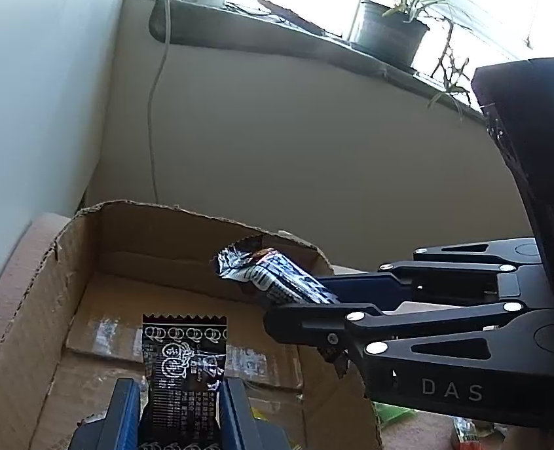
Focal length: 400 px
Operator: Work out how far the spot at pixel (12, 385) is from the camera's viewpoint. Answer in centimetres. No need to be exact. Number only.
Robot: 14
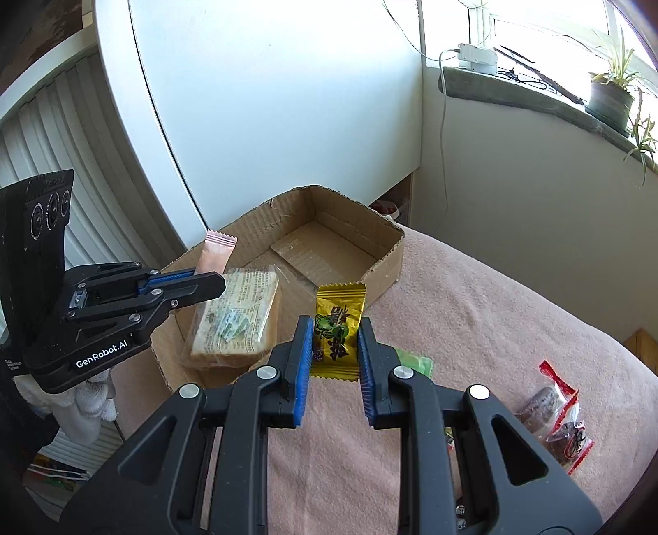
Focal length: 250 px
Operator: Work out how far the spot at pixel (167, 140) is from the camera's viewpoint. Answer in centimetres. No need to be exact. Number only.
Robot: 22
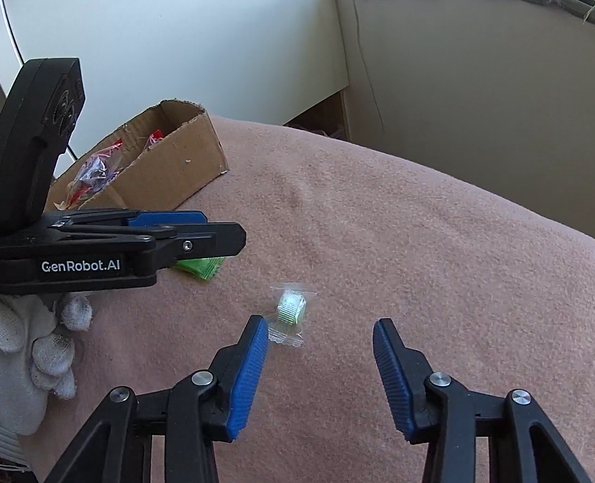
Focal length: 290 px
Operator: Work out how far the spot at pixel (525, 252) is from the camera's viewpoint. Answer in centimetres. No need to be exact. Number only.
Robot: 14
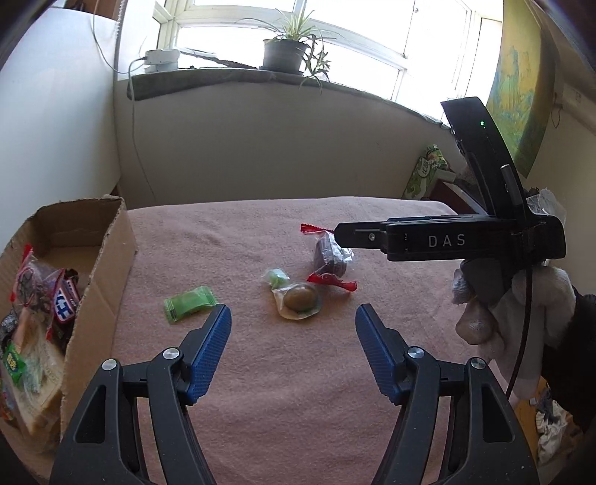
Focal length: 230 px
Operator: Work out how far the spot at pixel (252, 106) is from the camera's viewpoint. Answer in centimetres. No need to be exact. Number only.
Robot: 57
